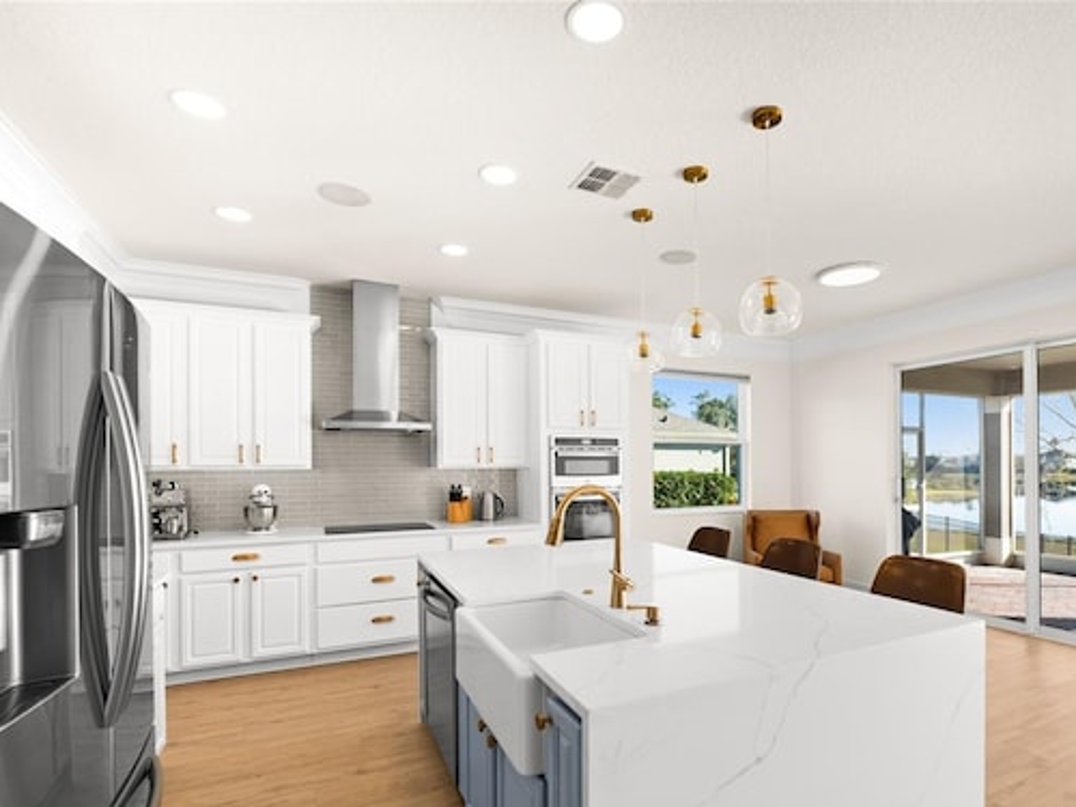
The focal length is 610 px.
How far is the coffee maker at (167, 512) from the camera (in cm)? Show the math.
Edge pixels: (168, 480), (171, 540)
Physical span: about 38.8 cm
Span in pixels = sqrt((171 - 168)^2 + (540 - 480)^2) = 60 px
Depth = focal length * physical span / span in pixels = 610 * 38.8 / 60 = 394.5 cm
